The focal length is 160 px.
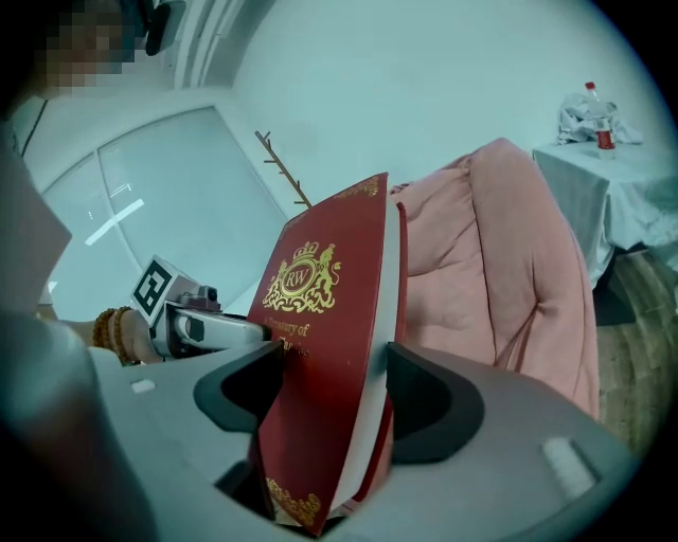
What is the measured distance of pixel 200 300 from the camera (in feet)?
0.546

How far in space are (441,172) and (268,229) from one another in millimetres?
1147

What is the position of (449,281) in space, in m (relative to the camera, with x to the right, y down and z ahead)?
(0.261, 0.032, 0.330)

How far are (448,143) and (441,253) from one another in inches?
27.81

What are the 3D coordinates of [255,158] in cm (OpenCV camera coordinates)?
(-66.8, -89.1, 107.4)

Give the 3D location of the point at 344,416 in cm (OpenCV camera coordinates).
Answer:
(0.4, 7.6, 6.4)

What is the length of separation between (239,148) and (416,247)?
4.878ft

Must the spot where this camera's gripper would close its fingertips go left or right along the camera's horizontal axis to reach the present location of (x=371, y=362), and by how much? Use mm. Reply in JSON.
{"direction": "right", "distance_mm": 24}

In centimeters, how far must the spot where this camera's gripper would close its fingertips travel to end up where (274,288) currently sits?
6.3

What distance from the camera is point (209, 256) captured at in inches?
33.63

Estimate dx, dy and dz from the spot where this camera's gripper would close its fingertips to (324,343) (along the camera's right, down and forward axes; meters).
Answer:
(-0.001, -0.008, -0.017)

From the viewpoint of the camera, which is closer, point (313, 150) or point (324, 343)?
point (324, 343)

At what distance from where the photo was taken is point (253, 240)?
106.2cm

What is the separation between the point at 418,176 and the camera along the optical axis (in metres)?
0.764

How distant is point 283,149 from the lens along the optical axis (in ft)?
3.542

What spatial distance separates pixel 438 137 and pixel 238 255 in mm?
1361

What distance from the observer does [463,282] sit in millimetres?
304

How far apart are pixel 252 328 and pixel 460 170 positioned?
447 millimetres

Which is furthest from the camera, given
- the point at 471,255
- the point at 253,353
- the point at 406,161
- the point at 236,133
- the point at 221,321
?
the point at 236,133

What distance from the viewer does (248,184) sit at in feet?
3.460

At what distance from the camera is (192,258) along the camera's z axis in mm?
782

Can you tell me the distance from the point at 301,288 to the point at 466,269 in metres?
0.361

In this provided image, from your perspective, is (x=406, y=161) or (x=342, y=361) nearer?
(x=342, y=361)

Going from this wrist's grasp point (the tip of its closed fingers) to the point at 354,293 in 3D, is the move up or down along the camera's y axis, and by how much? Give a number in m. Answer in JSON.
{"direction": "up", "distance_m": 0.038}

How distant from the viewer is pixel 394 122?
0.648m

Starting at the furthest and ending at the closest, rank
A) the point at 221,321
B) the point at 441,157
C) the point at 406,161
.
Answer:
the point at 406,161, the point at 441,157, the point at 221,321
